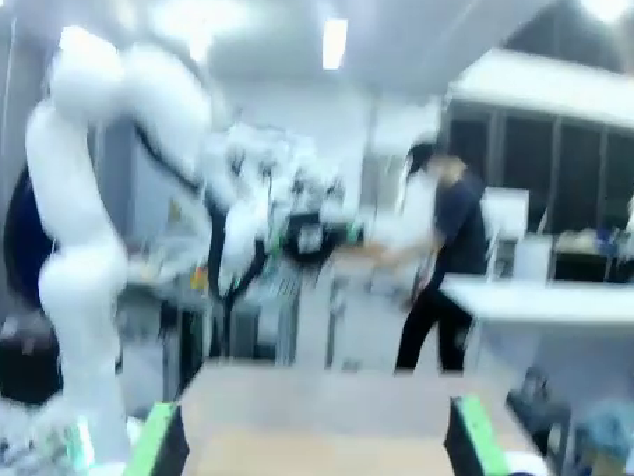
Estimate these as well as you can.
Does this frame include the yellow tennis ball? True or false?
false
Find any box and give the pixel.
x=317, y=475
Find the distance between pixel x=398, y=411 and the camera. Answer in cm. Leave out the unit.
80.3
